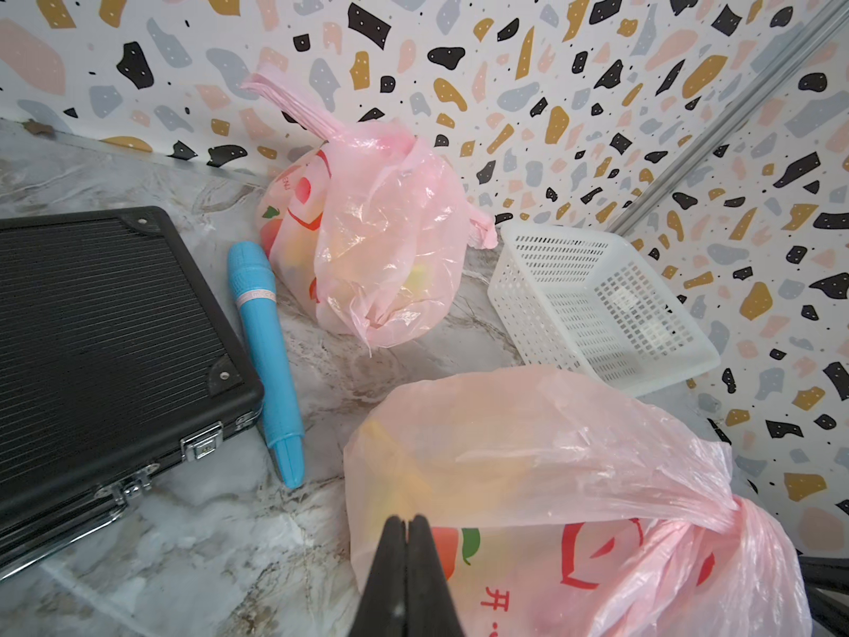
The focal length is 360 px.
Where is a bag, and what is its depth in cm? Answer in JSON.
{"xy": [367, 220], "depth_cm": 30.7}
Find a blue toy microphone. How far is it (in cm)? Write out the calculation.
Position in the image: (251, 277)
Endpoints: (243, 242), (297, 486)
Apparent span = sqrt((297 - 243)^2 + (486 - 242)^2) = 250 px
True span: about 23.0 cm
Distance from the camera = focal length * true span / apparent span = 360 * 23.0 / 250 = 33.1 cm
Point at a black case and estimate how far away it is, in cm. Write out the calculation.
Position in the image: (81, 377)
Endpoints: (60, 215), (86, 533)
Apparent span = sqrt((86 - 60)^2 + (533 - 215)^2) = 319 px
True span: about 22.2 cm
Distance from the camera = focal length * true span / apparent span = 360 * 22.2 / 319 = 25.1 cm
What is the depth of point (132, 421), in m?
0.228
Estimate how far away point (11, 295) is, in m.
0.237
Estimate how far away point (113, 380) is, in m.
0.236
